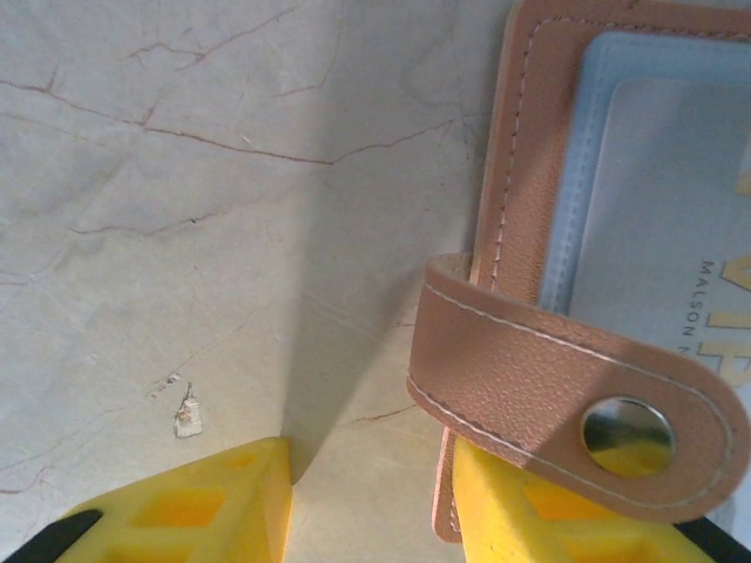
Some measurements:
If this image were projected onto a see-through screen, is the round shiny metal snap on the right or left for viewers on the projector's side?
right
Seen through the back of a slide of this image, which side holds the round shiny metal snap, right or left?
left
